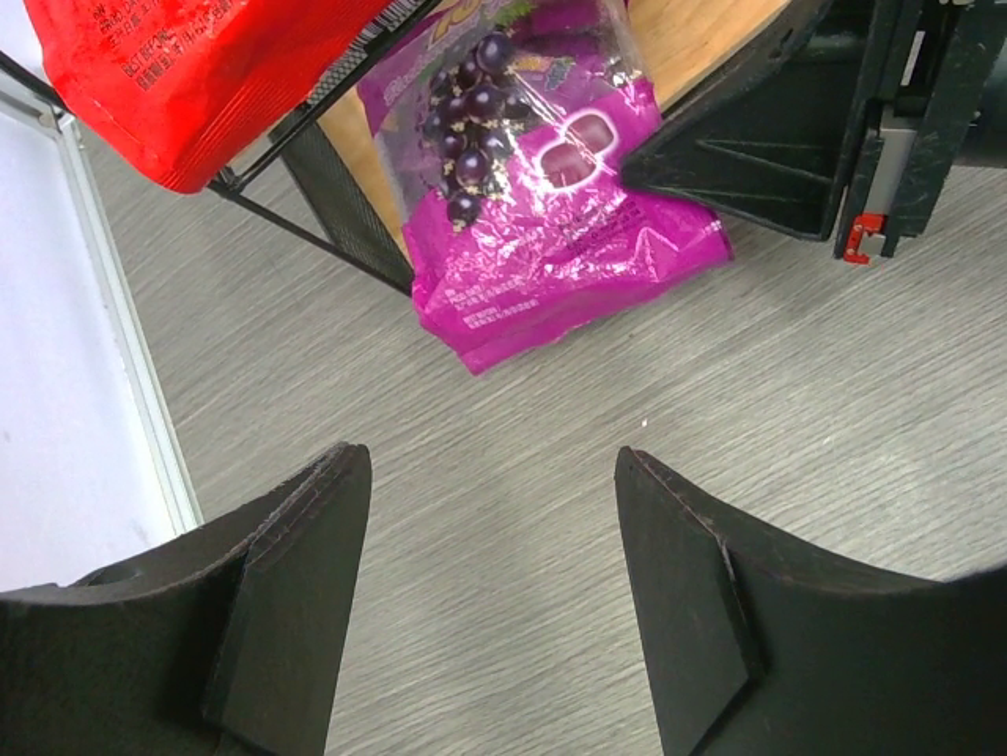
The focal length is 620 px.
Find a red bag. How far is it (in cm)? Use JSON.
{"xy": [180, 82], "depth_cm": 14.7}
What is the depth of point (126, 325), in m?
0.433
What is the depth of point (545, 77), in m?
0.249
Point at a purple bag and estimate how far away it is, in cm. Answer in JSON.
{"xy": [509, 111], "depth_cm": 25.2}
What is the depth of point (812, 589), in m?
0.060
